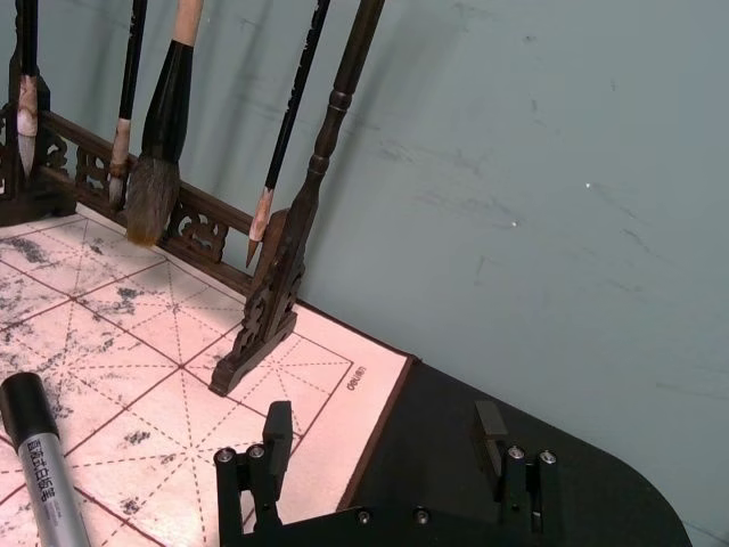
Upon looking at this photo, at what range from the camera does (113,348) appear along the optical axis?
310 mm

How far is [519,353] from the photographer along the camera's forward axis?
411 millimetres

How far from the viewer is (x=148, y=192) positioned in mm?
300

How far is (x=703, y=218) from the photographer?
330 mm

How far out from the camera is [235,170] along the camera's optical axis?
434 millimetres

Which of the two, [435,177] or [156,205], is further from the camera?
[435,177]

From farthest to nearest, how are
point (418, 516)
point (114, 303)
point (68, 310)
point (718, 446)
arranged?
1. point (718, 446)
2. point (114, 303)
3. point (68, 310)
4. point (418, 516)

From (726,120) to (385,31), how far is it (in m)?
0.25

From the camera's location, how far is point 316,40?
0.25 m

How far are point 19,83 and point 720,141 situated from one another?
504 mm

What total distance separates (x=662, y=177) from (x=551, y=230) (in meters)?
0.09

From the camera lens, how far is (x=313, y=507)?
0.26 meters

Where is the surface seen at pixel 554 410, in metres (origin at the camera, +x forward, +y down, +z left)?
(0.419, 0.129, -0.181)

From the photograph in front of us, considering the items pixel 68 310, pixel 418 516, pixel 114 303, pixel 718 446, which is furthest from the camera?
pixel 718 446

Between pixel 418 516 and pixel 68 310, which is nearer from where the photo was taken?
pixel 418 516

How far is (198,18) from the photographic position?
0.27 meters

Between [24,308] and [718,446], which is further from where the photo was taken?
[718,446]

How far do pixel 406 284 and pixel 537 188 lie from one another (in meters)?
0.14

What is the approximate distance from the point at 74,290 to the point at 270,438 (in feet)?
0.93

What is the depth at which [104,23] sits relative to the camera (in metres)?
0.42

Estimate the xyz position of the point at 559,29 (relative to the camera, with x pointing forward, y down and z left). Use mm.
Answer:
(322, -177, -143)

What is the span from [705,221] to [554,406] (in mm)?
200

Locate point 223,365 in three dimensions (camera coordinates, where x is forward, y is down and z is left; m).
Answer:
(0.308, 0.063, 0.095)
